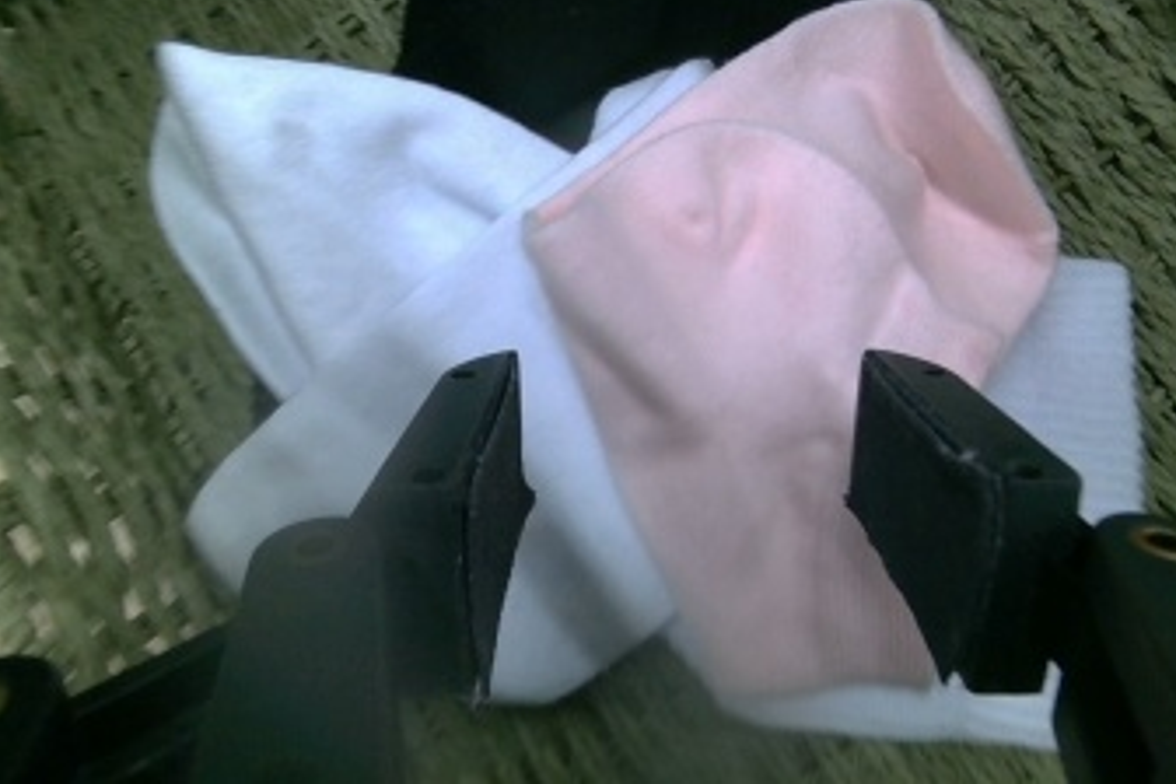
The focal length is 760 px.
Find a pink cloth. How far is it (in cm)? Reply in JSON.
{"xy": [810, 225], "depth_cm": 13.5}
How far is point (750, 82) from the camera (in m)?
0.143
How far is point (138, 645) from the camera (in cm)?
12.7
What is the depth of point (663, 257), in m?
0.120
